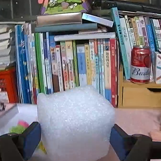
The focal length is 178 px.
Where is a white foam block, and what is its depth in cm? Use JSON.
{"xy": [74, 125], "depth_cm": 12.0}
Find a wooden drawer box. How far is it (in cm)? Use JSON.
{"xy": [141, 93], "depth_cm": 54.3}
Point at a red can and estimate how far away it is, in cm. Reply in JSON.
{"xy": [141, 67], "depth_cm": 50.8}
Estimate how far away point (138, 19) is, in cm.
53.6
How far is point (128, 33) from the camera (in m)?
0.554
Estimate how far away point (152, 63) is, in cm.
53.4
